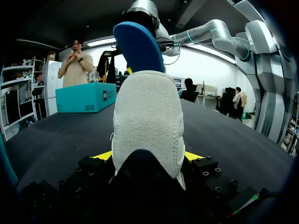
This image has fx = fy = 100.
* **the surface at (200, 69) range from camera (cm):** 304
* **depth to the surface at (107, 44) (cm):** 267
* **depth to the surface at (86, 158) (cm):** 7
